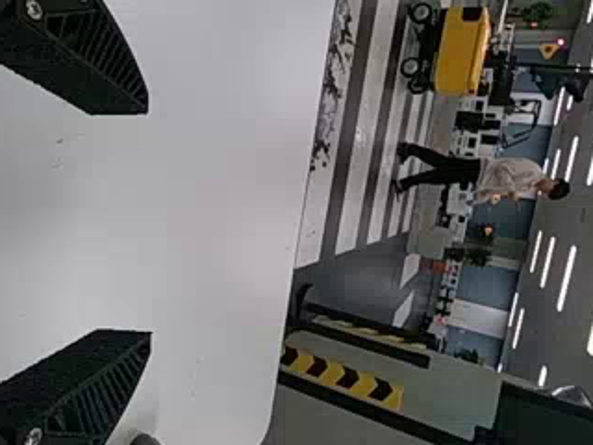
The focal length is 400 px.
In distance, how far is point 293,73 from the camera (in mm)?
500

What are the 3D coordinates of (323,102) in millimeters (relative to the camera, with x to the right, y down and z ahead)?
(162, -723, 2428)

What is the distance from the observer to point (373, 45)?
307.6 centimetres

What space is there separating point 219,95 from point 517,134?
13.790 metres

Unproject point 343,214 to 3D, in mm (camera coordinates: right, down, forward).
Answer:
(376, -66, 3222)

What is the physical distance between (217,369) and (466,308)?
1439.8 cm

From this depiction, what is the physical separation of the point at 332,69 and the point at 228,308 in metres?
2.272

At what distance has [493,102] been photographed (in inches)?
343.92

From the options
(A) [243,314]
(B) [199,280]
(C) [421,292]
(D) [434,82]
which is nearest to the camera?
(B) [199,280]

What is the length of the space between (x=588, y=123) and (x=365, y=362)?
27.771 ft

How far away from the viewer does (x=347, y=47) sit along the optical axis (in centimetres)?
259.8

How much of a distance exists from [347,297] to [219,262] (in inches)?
136.68

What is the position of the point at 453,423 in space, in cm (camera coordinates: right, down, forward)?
(79.5, 102.4, 203.2)

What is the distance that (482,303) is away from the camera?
13147 millimetres

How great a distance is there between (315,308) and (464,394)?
102.4 centimetres

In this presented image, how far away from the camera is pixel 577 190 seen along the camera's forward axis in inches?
316.11

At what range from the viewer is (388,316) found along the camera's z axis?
611.7 cm

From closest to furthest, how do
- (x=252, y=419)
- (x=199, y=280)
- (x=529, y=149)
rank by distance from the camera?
(x=199, y=280), (x=252, y=419), (x=529, y=149)

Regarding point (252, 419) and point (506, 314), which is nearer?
point (252, 419)

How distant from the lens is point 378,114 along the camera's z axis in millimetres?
3545

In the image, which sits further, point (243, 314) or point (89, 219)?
point (243, 314)

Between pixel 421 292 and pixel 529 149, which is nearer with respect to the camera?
pixel 421 292

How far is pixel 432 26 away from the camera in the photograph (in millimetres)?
3868
